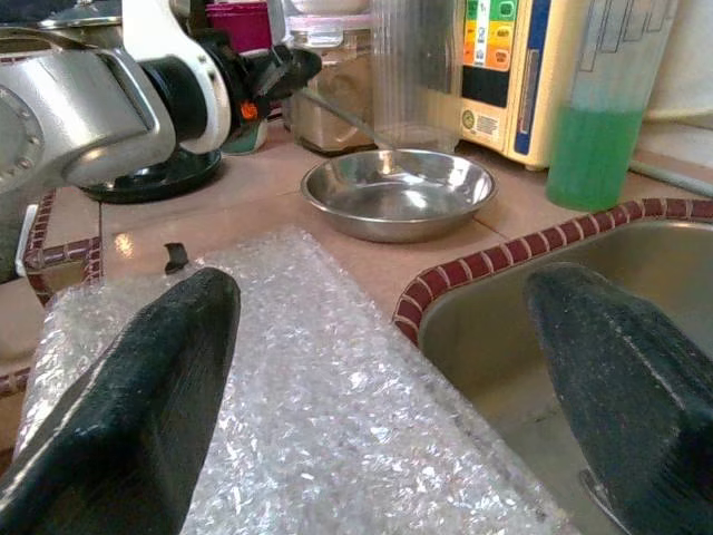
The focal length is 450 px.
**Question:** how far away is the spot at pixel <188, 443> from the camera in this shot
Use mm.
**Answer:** It's 69mm away.

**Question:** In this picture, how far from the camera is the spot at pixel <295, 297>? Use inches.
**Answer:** About 10.1in.

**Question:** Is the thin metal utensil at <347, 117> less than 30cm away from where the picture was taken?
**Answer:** No

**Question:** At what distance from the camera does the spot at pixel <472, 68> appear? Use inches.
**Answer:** Depth: 17.1in.

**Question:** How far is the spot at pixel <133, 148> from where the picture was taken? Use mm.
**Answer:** The spot at pixel <133, 148> sits about 229mm away.

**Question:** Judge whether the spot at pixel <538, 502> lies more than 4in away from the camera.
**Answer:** Yes

